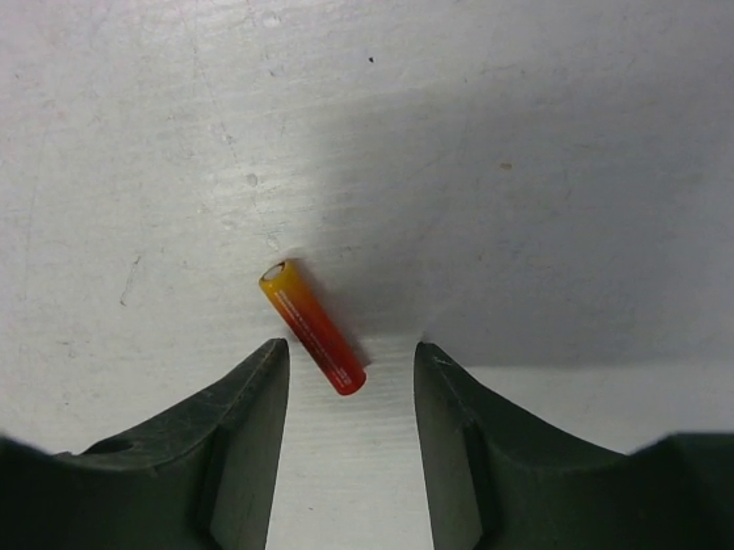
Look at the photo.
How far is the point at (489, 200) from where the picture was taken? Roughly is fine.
~12 cm

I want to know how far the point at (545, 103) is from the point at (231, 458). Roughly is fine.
~9 cm

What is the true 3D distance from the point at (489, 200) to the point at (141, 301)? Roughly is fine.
~11 cm

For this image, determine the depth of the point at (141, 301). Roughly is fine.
~16 cm

